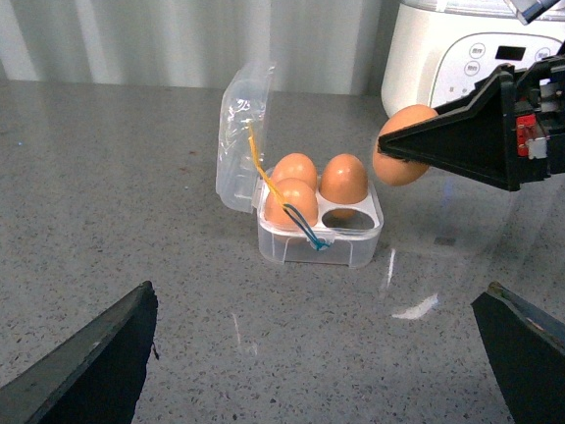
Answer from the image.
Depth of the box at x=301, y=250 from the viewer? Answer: 30.0 cm
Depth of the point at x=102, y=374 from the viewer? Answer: 7.4 cm
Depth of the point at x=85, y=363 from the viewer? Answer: 7.0 cm
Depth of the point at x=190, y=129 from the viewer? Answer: 54.5 cm
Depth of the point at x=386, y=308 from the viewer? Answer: 27.5 cm
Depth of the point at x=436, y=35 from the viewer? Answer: 44.7 cm
